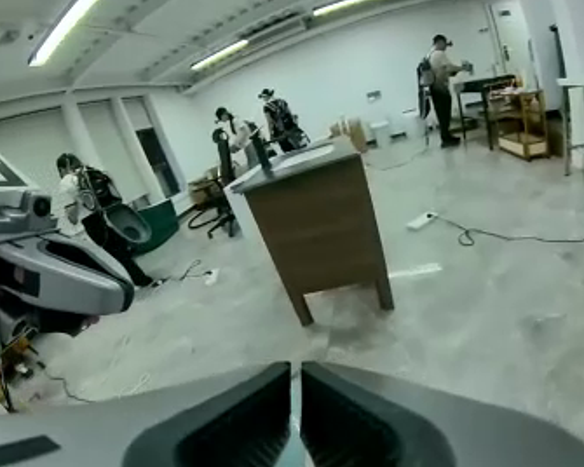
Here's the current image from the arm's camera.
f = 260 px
3D dist pixel 379,286 to pixel 363,100: 15.2 ft
pixel 488,276 camera range: 3.5 ft
viewer distance to pixel 379,286: 3.6 ft
pixel 255,307 depth: 5.1 ft
sensor-to-pixel 363,100 distance: 15.3 ft
pixel 508,241 depth estimate: 4.0 ft
pixel 454,201 z-depth: 6.1 ft
